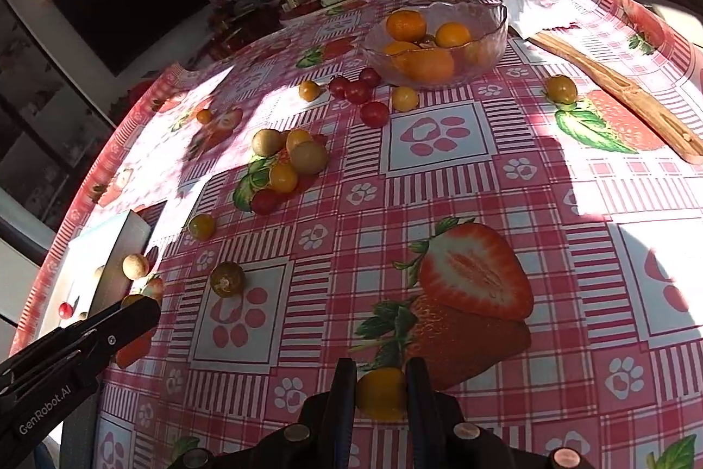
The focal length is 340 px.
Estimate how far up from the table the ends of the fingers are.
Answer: 1.6 cm
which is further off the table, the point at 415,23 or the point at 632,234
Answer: the point at 415,23
